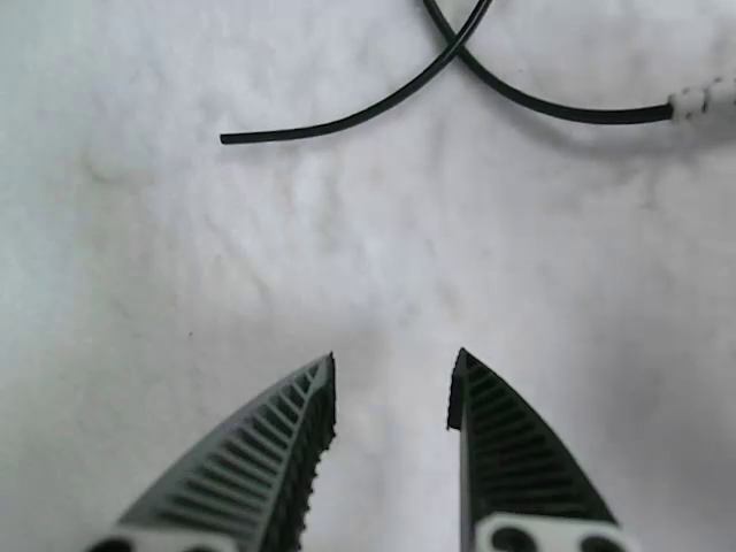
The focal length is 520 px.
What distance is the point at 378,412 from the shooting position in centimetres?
14.3

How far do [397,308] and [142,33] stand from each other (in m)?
0.110

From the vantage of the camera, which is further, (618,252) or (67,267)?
(67,267)

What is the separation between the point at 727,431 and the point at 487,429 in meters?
0.074

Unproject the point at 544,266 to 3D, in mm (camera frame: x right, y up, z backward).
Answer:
(49, 1, -137)

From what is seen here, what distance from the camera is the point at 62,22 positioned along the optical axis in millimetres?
158

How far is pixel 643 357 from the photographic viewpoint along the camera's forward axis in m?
0.134

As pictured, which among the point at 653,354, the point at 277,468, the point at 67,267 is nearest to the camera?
the point at 277,468

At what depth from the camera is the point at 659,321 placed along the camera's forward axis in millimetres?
133

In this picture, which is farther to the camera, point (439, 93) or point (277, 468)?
point (439, 93)

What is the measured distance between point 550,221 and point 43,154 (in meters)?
0.149

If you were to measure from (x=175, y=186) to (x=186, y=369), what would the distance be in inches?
2.09

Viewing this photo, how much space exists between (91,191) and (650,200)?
15.5cm

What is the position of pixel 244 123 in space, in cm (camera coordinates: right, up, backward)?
(-3.2, 4.2, -14.9)

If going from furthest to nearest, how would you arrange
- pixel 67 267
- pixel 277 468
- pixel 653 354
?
pixel 67 267
pixel 653 354
pixel 277 468

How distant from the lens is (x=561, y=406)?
0.447 ft

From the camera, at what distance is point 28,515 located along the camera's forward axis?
159mm

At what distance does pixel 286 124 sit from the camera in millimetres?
148

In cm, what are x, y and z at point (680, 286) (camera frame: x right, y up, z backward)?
(8.2, -0.4, -13.2)

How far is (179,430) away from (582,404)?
4.37 inches

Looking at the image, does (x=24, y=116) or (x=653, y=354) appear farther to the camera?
(x=24, y=116)

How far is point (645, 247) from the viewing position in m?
0.133

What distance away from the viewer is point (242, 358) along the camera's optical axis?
149mm
